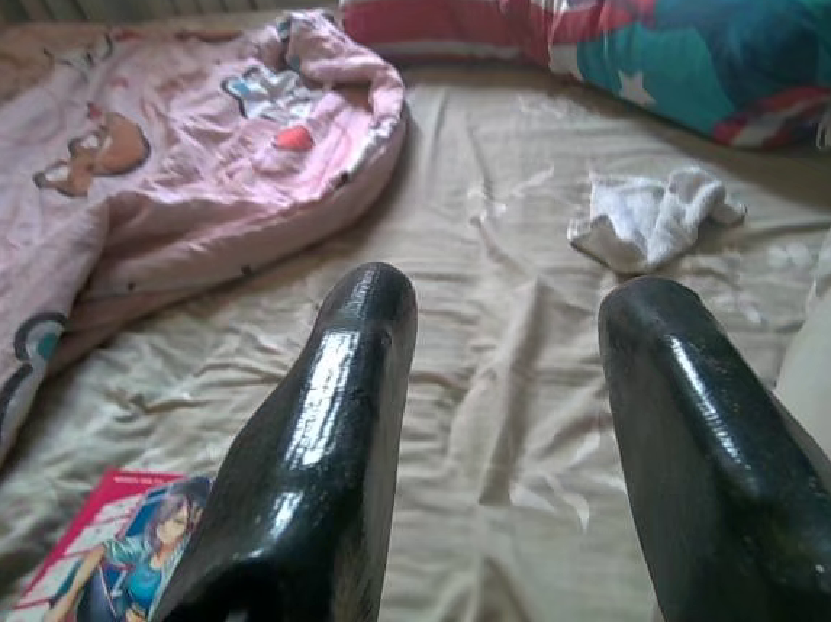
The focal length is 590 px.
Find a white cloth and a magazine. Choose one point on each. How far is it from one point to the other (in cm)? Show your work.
White cloth: at (650, 216), depth ≈ 66.5 cm
Magazine: at (113, 557), depth ≈ 44.9 cm
Difference in the image plane ≈ 56.1 cm
Depth difference = 66.5 - 44.9 = 21.6 cm
Distance = √(difference in the image plane² + depth difference²) = √(56.1² + 21.6²) = 60.1 cm
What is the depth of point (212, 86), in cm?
98.9
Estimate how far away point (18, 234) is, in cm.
79.0
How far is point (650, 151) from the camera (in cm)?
77.4
